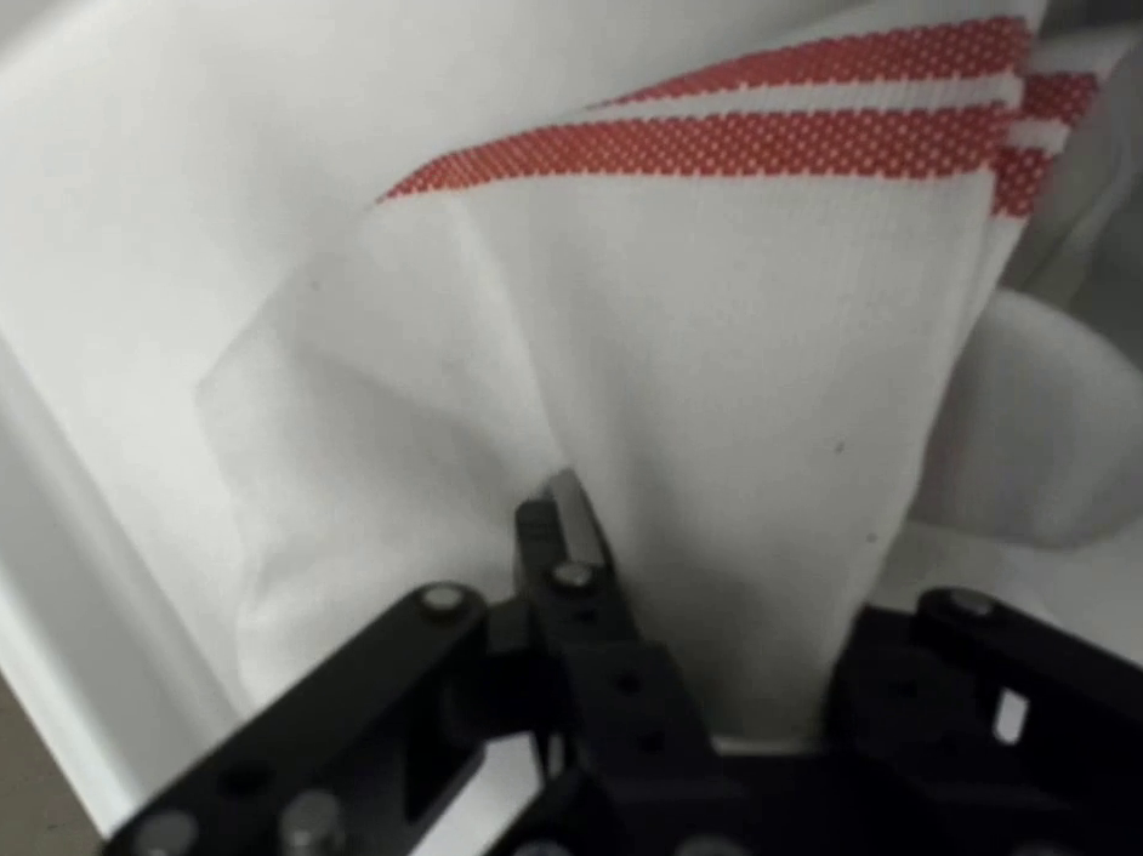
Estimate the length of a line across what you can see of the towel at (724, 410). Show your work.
True span ≈ 10.4 cm
Endpoints: (701, 68), (747, 736)
Span in pixels = √((747 − 701)² + (736 − 68)²) = 670 px
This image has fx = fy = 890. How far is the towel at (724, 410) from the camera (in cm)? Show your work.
Distance = focal length × true span ÷ span in pixels = 890 × 10.4 ÷ 670 = 13.8 cm
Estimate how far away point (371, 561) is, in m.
0.17
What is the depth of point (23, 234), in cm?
20.4
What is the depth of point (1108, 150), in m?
0.15
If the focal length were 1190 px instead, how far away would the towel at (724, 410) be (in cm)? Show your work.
Distance = focal length × true span ÷ span in pixels = 1190 × 10.4 ÷ 670 = 18.5 cm
